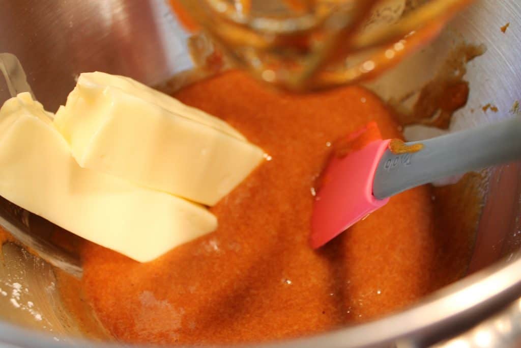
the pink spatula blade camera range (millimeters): 291
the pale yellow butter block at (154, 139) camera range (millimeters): 285
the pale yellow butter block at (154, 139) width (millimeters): 37
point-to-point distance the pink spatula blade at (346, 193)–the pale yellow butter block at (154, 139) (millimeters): 81
